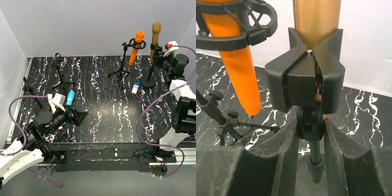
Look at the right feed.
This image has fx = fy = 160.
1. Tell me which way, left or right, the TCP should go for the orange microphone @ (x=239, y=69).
Confirmed: left.
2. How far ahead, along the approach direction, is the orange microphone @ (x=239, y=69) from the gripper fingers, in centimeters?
Estimated 6.8cm.
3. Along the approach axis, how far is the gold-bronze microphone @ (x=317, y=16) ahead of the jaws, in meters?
That'd be 0.021m.
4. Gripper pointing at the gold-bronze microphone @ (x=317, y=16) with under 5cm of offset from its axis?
No.
